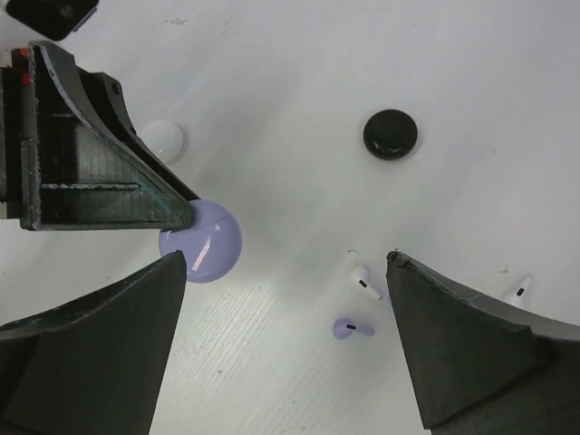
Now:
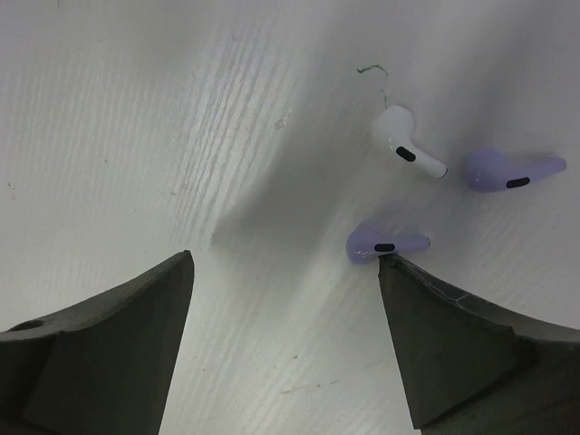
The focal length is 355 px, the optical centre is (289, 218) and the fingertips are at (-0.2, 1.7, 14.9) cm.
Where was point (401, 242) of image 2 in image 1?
[359, 327]
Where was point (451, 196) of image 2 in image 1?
[384, 310]
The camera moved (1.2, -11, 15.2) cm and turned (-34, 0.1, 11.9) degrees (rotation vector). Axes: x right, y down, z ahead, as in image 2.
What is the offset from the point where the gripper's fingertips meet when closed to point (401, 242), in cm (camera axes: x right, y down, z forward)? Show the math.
Match in image 1: (359, 327)
Lens distortion: small
With the camera's turn undone = (359, 327) rotated by (34, -0.1, -11.9) degrees = (358, 94)
Shift in y = 94 − 242 = -148 px
Pixels from centre = 94 − 218 = -124 px
Depth = (focal length × move down − pixels from centre × move ahead) / shift = (355 × (-11) − (-124) × 15.2) / (-148) = (-3905 − (-1884.8)) / (-148) = -2020.2 / (-148) = 13.7 cm
Right of the camera = (x − centre x) × depth / focal length = (401 − 289) × 13.7 / 355 = 4.3 cm
Down from the camera = (y − centre y) × depth / focal length = (242 − 218) × 13.7 / 355 = 0.9 cm
Offset = (right, down, depth) − fingertips = (4.3, 0.9, 13.7) − (-0.2, 1.7, 14.9) = (4.5, -0.8, -1.2) cm
Would closing now pinch that exact spot? maybe
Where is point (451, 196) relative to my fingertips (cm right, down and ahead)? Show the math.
Match in image 1: (384, 310)
Lens distortion: small
With the camera's turn undone = (384, 310) rotated by (34, -0.1, -11.9) degrees = (382, 71)
Shift in y = 71 − 196 = -125 px
Pixels from centre = 71 − 218 = -147 px
Depth = (focal length × move down − pixels from centre × move ahead) / shift = (355 × (-11) − (-147) × 15.2) / (-125) = (-3905 − (-2234.4)) / (-125) = -1670.6 / (-125) = 13.4 cm
Right of the camera = (x − centre x) × depth / focal length = (451 − 289) × 13.4 / 355 = 6.1 cm
Down from the camera = (y − centre y) × depth / focal length = (196 − 218) × 13.4 / 355 = -0.8 cm
Offset = (right, down, depth) − fingertips = (6.1, -0.8, 13.4) − (-0.2, 1.7, 14.9) = (6.3, -2.5, -1.5) cm
Would closing now pinch that exact spot? no
